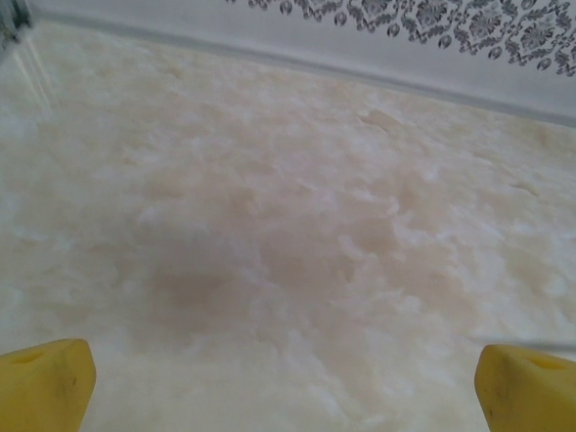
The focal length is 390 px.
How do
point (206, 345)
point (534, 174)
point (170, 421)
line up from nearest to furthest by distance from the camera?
point (170, 421)
point (206, 345)
point (534, 174)

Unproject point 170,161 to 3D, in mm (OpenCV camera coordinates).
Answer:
(-98, -45, 320)

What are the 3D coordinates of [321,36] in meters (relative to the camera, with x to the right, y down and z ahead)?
(0.037, -0.199, 0.428)

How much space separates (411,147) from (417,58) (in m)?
0.127

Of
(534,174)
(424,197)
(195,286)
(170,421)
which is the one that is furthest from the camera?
(534,174)

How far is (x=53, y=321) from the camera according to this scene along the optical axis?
0.760 ft

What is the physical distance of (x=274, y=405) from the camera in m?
0.227

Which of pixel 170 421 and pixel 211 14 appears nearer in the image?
pixel 170 421

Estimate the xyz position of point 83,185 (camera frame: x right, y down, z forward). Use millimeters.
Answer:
(-157, -24, 292)

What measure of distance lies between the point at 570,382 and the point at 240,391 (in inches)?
7.56

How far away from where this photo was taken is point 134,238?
0.898 ft

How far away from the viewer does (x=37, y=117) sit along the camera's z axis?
32.3 centimetres

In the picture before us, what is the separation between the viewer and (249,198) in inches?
12.30

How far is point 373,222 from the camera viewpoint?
32.1cm

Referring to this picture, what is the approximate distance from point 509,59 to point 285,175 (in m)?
0.304

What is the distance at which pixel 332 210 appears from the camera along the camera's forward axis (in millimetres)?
320

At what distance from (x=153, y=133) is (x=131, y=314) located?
165mm

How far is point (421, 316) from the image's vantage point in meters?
0.278

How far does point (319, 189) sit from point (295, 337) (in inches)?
5.17

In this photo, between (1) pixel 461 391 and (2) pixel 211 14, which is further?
(2) pixel 211 14

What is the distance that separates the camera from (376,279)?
29.0 cm

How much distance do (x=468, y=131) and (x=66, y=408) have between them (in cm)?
43.3

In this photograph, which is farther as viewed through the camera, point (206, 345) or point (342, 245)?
point (342, 245)
